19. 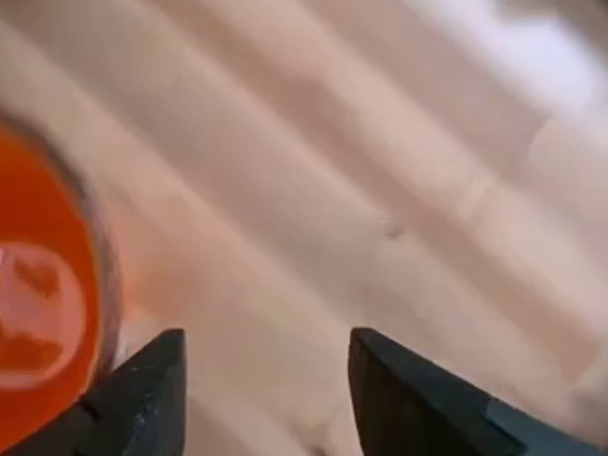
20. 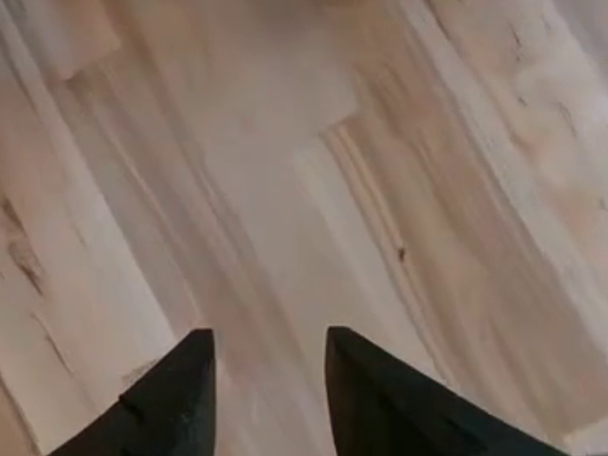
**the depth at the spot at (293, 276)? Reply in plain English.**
It's roughly 10.4 inches from the lens.

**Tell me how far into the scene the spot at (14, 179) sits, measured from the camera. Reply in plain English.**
The camera is 10.5 inches from the spot at (14, 179).

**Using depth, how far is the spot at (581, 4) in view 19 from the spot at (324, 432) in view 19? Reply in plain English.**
Somewhere around 8.4 inches.

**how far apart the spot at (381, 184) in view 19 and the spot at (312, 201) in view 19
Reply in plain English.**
Roughly 1.2 inches.

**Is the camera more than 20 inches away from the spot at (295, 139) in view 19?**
no

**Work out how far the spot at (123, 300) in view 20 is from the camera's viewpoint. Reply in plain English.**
The depth is 10.3 inches.

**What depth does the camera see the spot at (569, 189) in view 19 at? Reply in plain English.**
It's roughly 9.9 inches from the lens.

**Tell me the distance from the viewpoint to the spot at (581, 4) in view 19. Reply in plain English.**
Approximately 10.5 inches.

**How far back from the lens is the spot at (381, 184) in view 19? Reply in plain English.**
It's 9.1 inches away.

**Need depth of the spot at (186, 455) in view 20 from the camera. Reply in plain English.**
About 2.5 inches from the camera.

